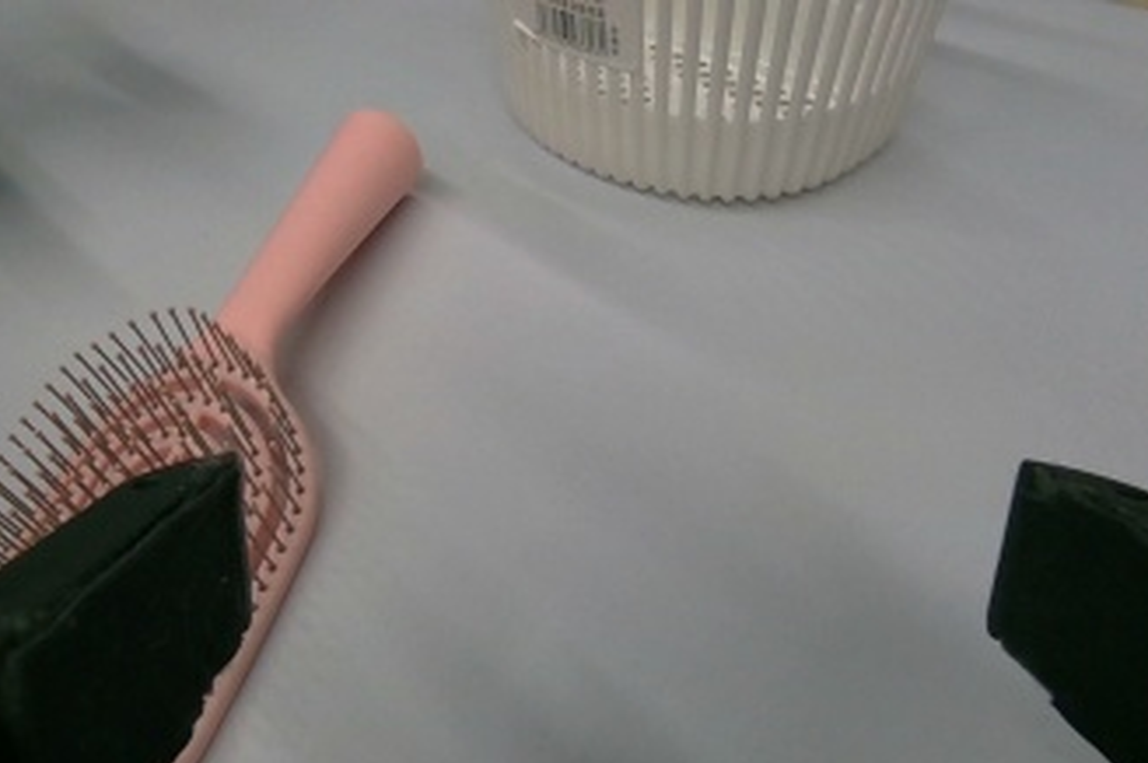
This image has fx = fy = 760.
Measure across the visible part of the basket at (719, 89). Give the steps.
Real size ~ 12.9 cm
Edges: (509, 101), (904, 101)
Apparent size = 904 - 509 = 395 px
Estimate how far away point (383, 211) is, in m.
0.240
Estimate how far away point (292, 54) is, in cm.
33.8
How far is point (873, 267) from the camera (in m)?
0.223
